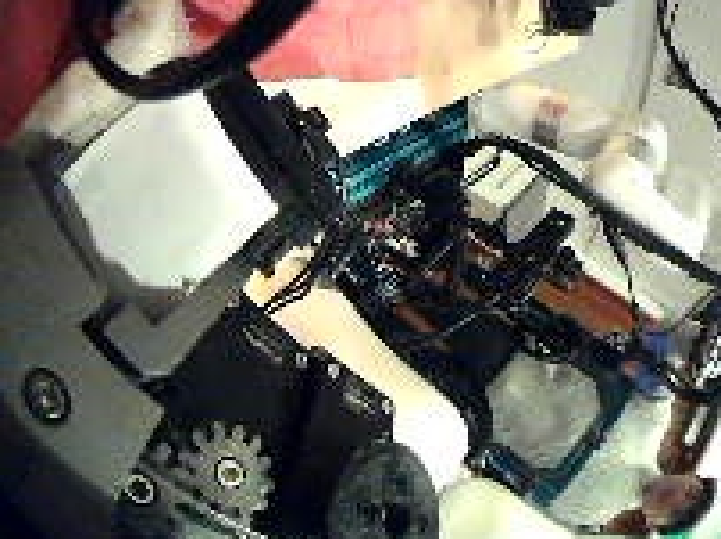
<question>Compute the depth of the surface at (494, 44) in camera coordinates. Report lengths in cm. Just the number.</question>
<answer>27.5</answer>
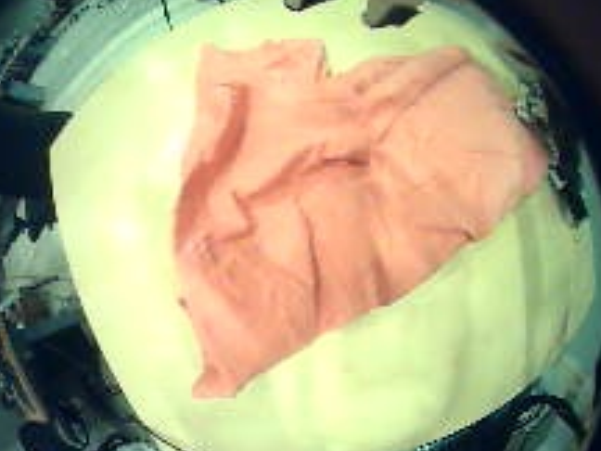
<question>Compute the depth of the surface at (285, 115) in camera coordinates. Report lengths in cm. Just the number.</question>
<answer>18.5</answer>
